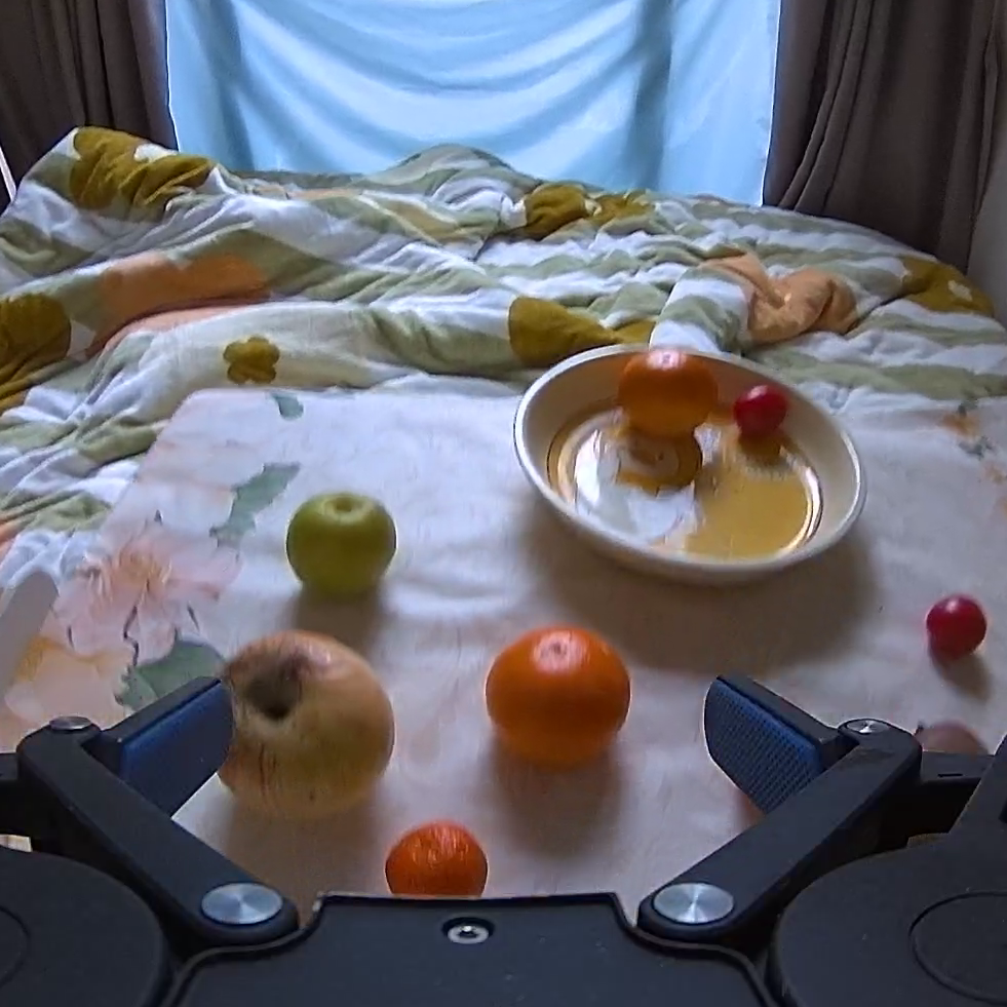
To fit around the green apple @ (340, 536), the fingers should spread 5.1 cm.
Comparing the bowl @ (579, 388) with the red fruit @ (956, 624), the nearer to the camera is the red fruit.
